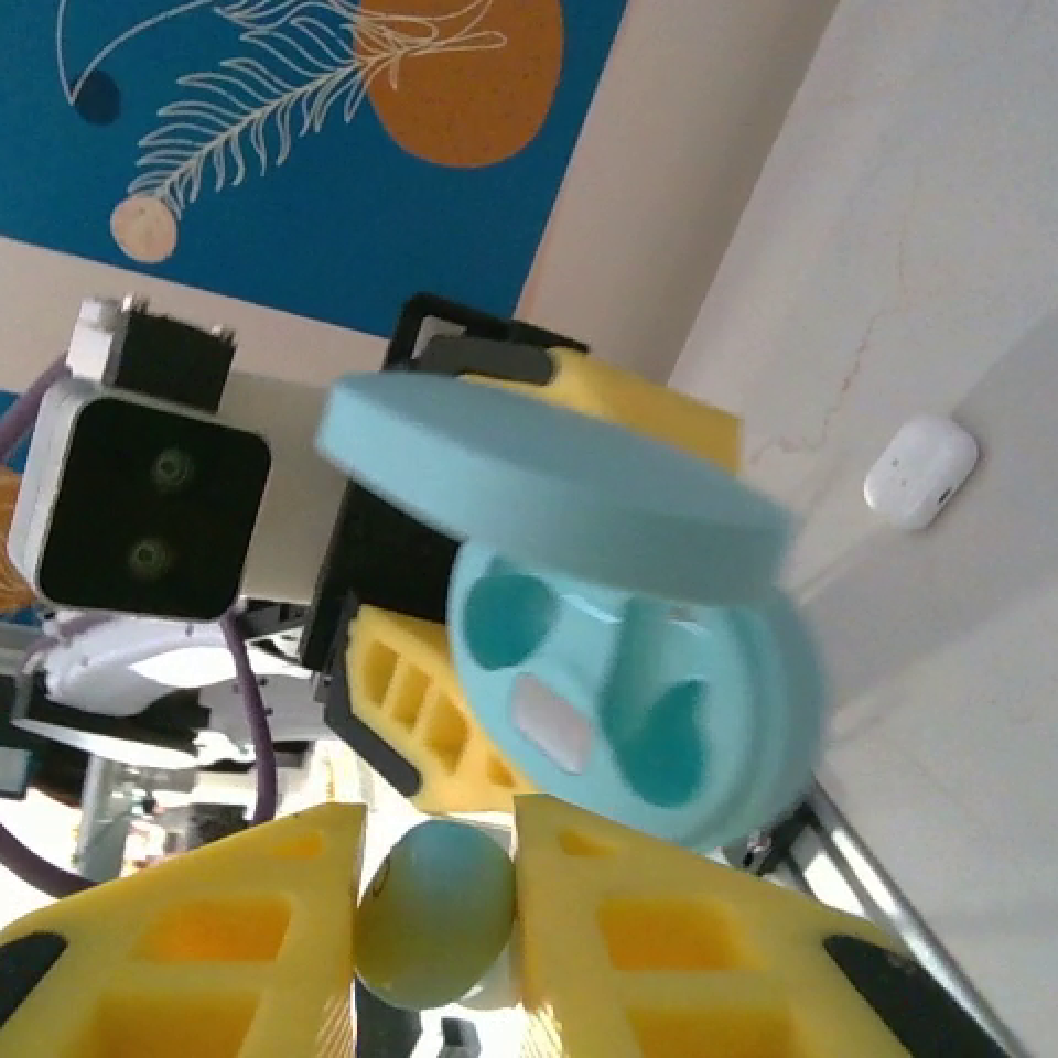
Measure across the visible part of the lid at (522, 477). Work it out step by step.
Real size ≈ 5.0 cm
Edge pixels: (324, 413), (779, 561)
Apparent size = √((779 - 324)² + (561 - 413)²) = 478 px
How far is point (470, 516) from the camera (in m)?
0.08
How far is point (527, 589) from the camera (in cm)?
12.6
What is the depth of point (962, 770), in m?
0.40
